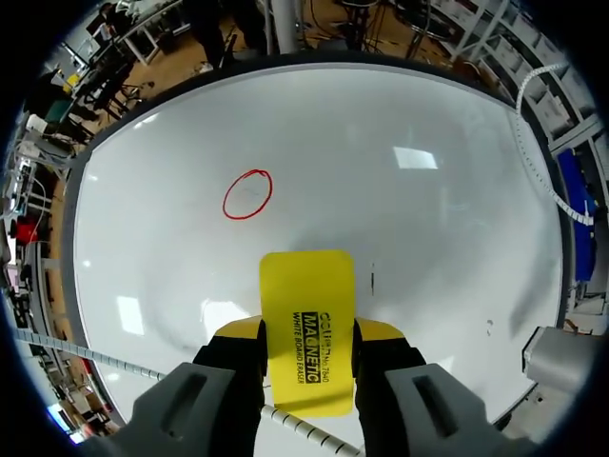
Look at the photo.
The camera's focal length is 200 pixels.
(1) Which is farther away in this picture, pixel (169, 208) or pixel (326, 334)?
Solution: pixel (169, 208)
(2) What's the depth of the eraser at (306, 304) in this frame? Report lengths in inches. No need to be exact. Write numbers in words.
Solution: four inches
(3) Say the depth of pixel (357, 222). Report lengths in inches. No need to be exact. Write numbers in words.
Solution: six inches
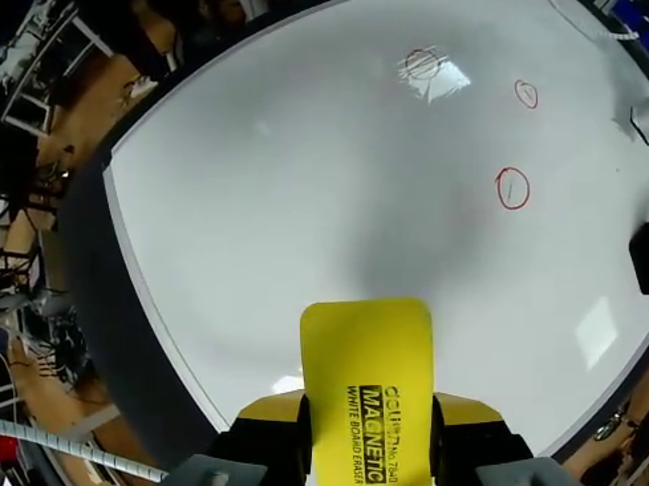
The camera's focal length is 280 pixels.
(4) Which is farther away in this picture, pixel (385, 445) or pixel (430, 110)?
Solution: pixel (430, 110)
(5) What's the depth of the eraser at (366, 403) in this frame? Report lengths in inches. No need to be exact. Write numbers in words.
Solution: three inches
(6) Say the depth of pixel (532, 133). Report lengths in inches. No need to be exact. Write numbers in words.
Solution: eight inches
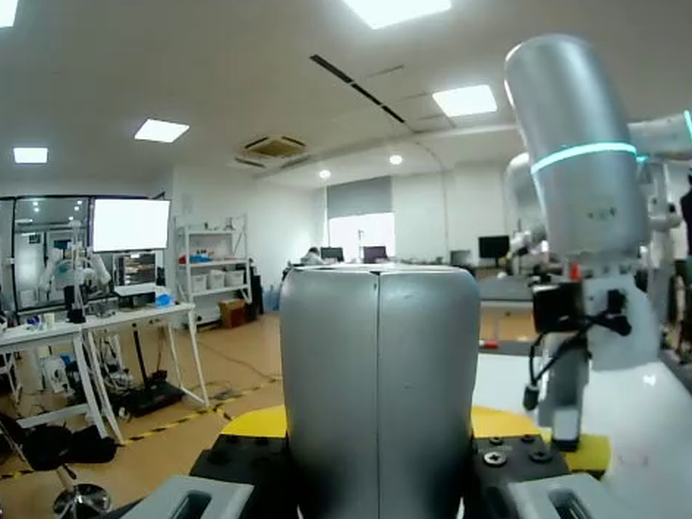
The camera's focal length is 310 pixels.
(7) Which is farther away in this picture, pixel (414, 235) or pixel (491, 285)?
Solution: pixel (414, 235)
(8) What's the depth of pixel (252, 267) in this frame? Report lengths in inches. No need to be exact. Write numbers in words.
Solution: two hundred eight inches
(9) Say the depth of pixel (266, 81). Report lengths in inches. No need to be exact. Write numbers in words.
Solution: ninety-eight inches
